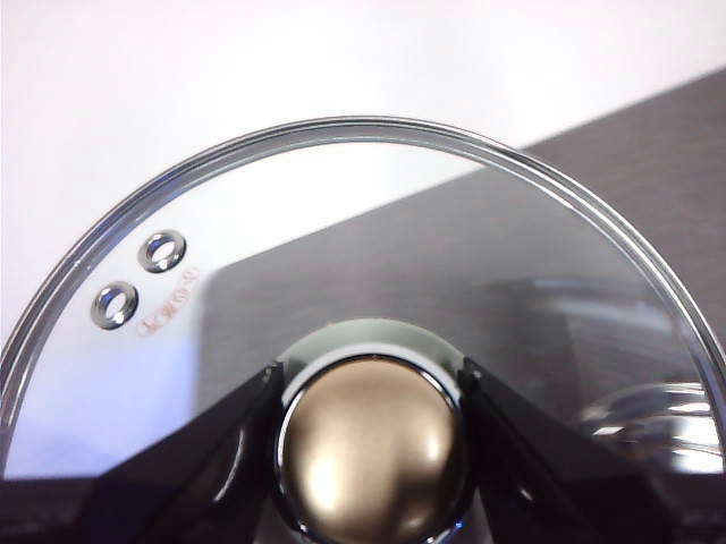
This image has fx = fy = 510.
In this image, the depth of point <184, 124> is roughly 0.683 m.
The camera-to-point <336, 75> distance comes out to 0.661 m.
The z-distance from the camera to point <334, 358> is 0.109 m.
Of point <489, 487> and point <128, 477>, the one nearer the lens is point <128, 477>.
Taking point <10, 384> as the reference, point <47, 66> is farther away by 0.471 m.
